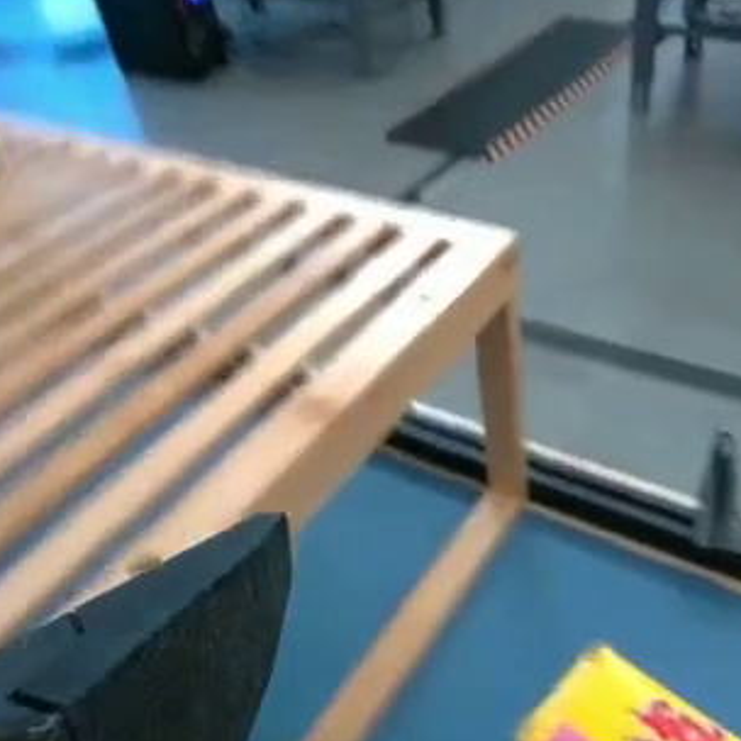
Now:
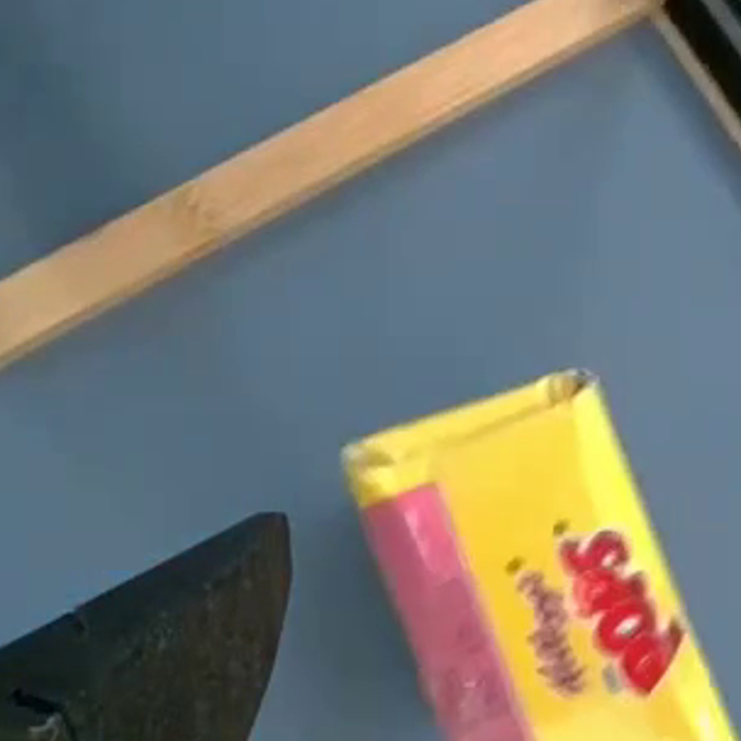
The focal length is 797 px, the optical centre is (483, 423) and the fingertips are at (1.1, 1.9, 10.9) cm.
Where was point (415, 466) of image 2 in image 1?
[550, 722]
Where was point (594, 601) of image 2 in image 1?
[670, 733]
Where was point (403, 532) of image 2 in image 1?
out of view
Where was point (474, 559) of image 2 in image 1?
out of view
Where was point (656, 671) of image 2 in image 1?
out of view
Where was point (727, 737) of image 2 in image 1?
out of view
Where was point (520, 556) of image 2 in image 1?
[623, 733]
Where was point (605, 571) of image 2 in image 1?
[666, 718]
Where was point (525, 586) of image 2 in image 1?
out of view
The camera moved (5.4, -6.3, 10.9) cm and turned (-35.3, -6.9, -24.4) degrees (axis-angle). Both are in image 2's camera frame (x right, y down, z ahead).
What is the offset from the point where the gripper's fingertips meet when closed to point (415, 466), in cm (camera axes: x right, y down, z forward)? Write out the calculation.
In image 1: (550, 722)
Lens distortion: small
Corrected for the turn = (550, 722) rotated by (35.3, 6.9, 24.4) degrees = (621, 250)
Parallax in y = 250 − 466 = -216 px
Pixels from centre = 250 − 423 = -173 px
Depth = (focal length × move down − pixels from centre × move ahead) / parallax = (797 × (-6.3) − (-173) × 10.9) / (-216) = (-5021.1 − (-1885.7)) / (-216) = -3135.4 / (-216) = 14.5 cm
Right of the camera = (x − centre x) × depth / focal length = (415 − 483) × 14.5 / 797 = -1.2 cm
Down from the camera = (y − centre y) × depth / focal length = (466 − 423) × 14.5 / 797 = 0.8 cm
From the fingertips = (right, down, depth) − fingertips = (-1.2, 0.8, 14.5) − (1.1, 1.9, 10.9) = (-2.3, -1.1, 3.6) cm
Would closing now pinch that exact spot? no
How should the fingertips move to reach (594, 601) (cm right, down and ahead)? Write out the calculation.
In image 1: (670, 733)
Lens distortion: small
Corrected for the turn = (670, 733) rotated by (35.3, 6.9, 24.4) degrees = (720, 308)
Parallax in y = 308 − 601 = -293 px
Pixels from centre = 308 − 423 = -115 px
Depth = (focal length × move down − pixels from centre × move ahead) / parallax = (797 × (-6.3) − (-115) × 10.9) / (-293) = (-5021.1 − (-1253.5)) / (-293) = -3767.6 / (-293) = 12.9 cm
Right of the camera = (x − centre x) × depth / focal length = (594 − 483) × 12.9 / 797 = 1.8 cm
Down from the camera = (y − centre y) × depth / focal length = (601 − 423) × 12.9 / 797 = 2.9 cm
From the fingertips = (right, down, depth) − fingertips = (1.8, 2.9, 12.9) − (1.1, 1.9, 10.9) = (0.7, 1.0, 2.0) cm
Would closing now pinch that exact spot? maybe
